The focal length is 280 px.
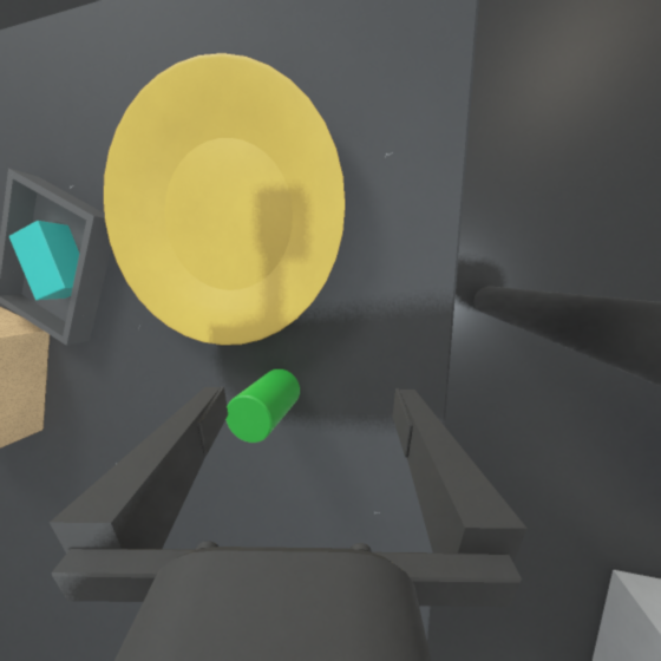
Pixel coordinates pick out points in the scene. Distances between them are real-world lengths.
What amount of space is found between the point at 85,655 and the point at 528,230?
1342 mm

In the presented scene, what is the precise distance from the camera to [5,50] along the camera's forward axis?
26.5 centimetres

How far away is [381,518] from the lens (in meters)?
0.264

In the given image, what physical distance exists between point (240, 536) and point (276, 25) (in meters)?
0.474

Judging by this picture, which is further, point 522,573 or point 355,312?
point 522,573

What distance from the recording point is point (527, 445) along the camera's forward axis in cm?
96.3

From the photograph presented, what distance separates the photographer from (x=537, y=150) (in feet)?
2.644

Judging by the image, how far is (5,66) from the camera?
0.269m

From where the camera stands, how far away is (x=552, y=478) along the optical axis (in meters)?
0.963

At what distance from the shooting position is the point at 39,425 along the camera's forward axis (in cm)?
34.8

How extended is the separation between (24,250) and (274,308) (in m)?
0.258

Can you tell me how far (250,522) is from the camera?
302mm

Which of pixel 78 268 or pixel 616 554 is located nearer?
pixel 78 268

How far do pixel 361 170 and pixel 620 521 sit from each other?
1.426 meters

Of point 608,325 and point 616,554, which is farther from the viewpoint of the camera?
point 616,554

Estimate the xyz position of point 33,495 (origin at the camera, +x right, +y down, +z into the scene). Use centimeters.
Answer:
(-41.2, 22.9, 38.5)

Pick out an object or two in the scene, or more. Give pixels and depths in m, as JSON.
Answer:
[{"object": "plate", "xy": [223, 198], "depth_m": 0.238}, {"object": "block", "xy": [47, 259], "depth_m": 0.262}, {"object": "tray", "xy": [90, 262], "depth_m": 0.267}, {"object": "cylinder", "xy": [262, 405], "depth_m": 0.199}]

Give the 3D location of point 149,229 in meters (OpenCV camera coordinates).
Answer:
(-0.166, -0.093, 0.254)
